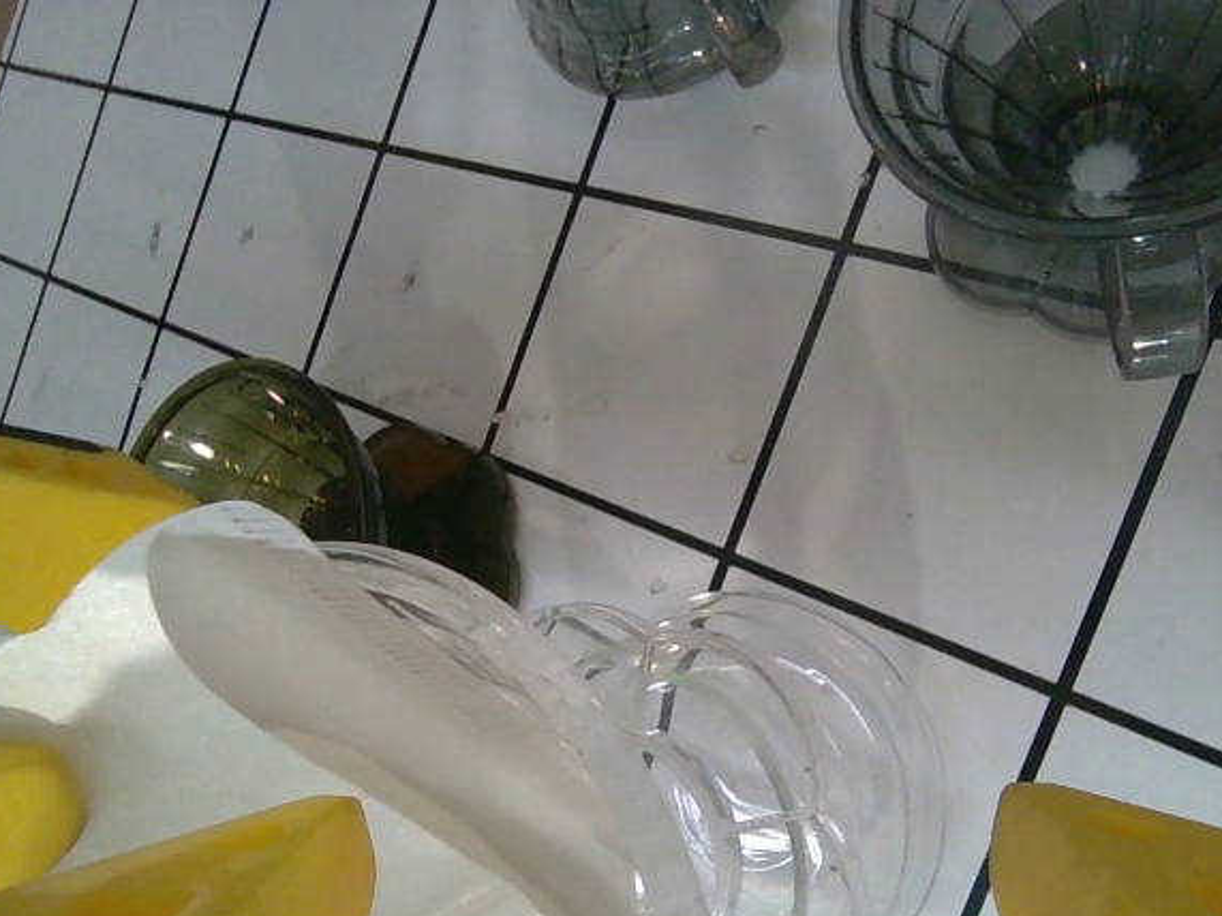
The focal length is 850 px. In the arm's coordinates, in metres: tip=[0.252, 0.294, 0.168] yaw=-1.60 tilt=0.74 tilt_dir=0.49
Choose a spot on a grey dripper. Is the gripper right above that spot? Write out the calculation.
Grey dripper: pixel (1088, 129)
Spot straight below the gripper: (910, 728)
Gap right in the image ≈ 0.058 m
Gap up in the image ≈ 0.157 m
Image right, in the arm's axes = (cos(yaw), sin(yaw)) = (cos(-1.60), sin(-1.60)) = (-0.029, -1.000)
Image up, in the arm's axes = (-sin(yaw), cos(yaw)) = (1.000, -0.029)
Move = gap right × image right + gap up × image up = 0.058 × (-0.029, -1.000) + 0.157 × (1.000, -0.029) = (0.155, -0.063) m
New position = tip + move = (0.252, 0.294) + (0.155, -0.063) = (0.407, 0.231) m
Distance to move = √(0.155² + (-0.063)²) = 0.167 m
Lined up (within 0.02 m)? 0.167 ≥ 0.02, so no
